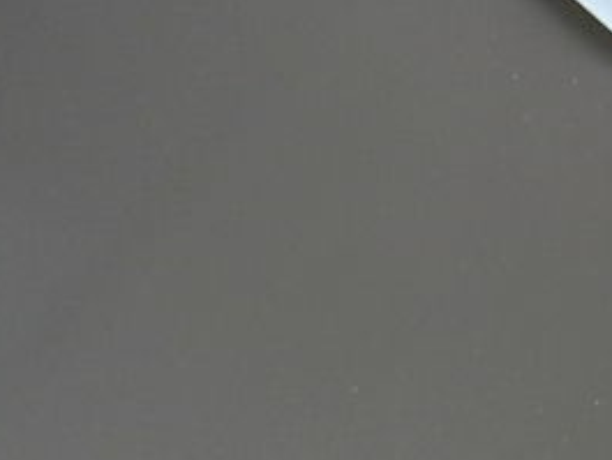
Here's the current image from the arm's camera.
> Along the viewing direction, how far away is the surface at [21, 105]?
60 cm
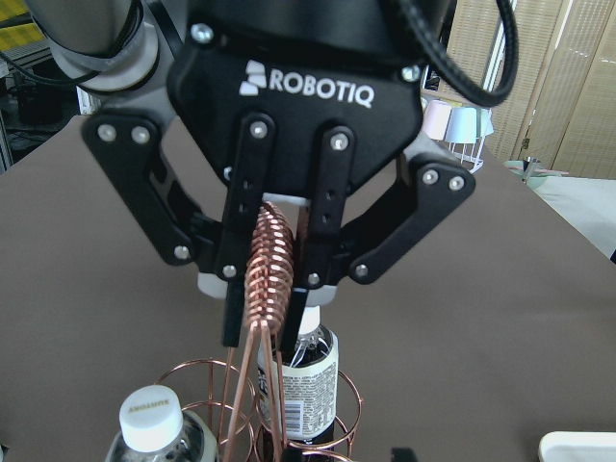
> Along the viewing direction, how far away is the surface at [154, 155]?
14 cm
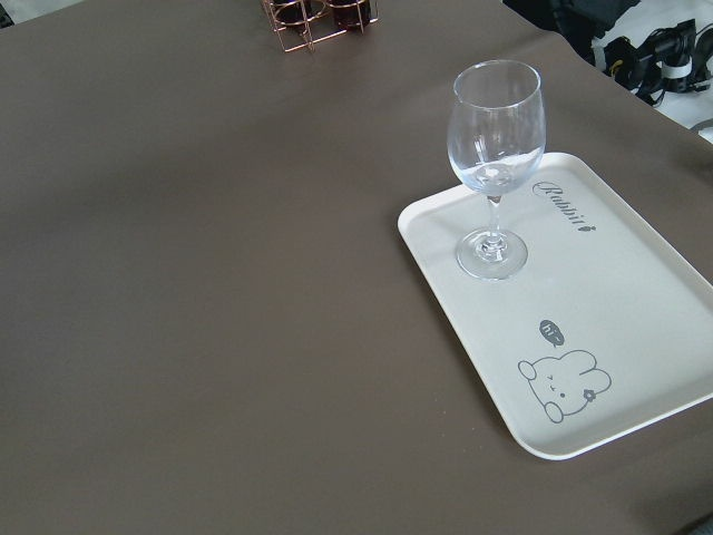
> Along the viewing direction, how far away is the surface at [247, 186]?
68 cm
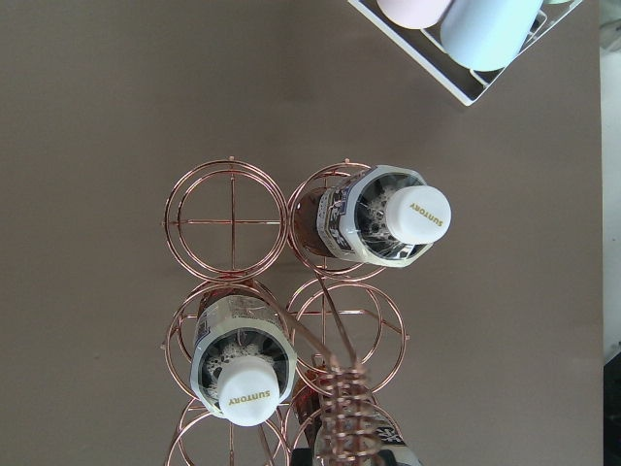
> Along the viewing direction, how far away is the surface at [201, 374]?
28 cm
